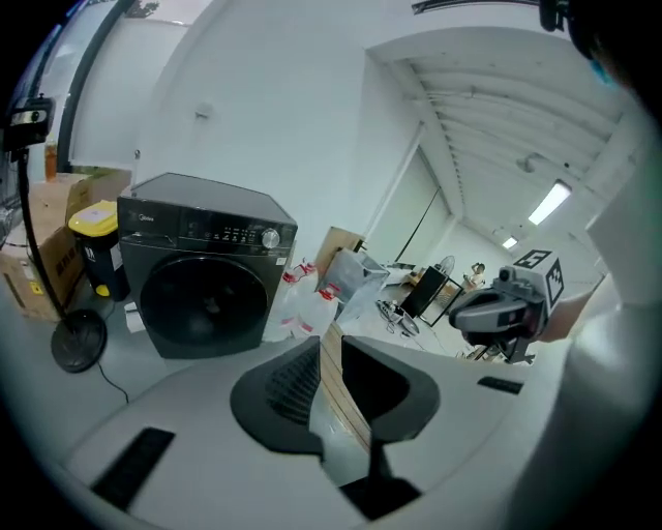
So how far away from us is the spot at (186, 240) in this picture? Report lengths in cm. Round it. Answer: about 35 cm
Depth ordering question: the spot at (435, 273) in front of the spot at (336, 367) relative to the camera? Answer: no
Given the spot at (364, 229) and the spot at (369, 171), return the one closer to the camera. Answer: the spot at (369, 171)
Work out how far the spot at (380, 322) is from the camera's viewpoint. Report lengths in cm. Round it. Answer: about 222 cm
What's the camera depth reading for the spot at (335, 304)? Report lengths in cm. Round it. Answer: about 110 cm
For the log: distance between the spot at (335, 304) and the spot at (369, 171)? Report lengths in cm. Round it. Answer: about 136 cm
Q: distance between the spot at (435, 273) and the spot at (186, 240)? Report lengths in cm. Round it. Answer: about 312 cm
